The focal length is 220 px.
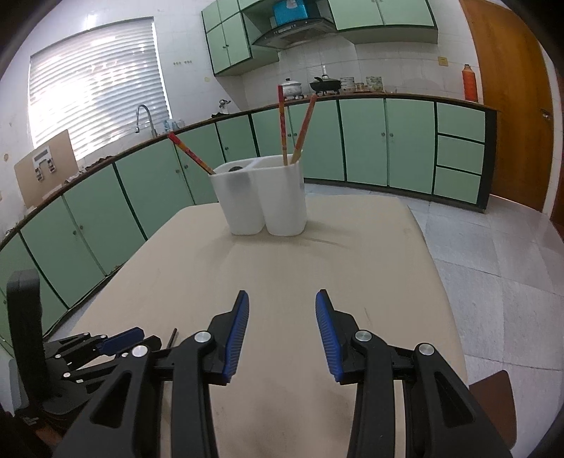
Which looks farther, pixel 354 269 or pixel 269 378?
pixel 354 269

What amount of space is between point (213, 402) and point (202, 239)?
313mm

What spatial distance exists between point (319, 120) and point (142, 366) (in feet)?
6.03

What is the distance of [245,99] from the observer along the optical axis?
94.70 inches

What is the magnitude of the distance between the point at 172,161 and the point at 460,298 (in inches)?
76.59

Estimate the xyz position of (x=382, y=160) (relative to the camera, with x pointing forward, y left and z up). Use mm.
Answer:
(1423, -756, 601)

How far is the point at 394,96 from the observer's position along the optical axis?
1.08 meters

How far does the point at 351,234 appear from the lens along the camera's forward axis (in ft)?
1.09

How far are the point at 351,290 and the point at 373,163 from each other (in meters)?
1.54

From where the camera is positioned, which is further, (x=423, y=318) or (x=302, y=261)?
(x=302, y=261)

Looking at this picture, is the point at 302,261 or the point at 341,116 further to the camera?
the point at 341,116

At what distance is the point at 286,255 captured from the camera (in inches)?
12.67

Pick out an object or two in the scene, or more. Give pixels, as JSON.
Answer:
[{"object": "range hood", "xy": [296, 30]}]

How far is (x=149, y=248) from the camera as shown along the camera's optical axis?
42.3 cm

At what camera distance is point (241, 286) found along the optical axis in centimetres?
28.3

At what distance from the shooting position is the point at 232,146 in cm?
184.7

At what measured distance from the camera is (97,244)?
109.9 cm

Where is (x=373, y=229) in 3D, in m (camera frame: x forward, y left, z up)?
(0.335, -0.150, 0.018)
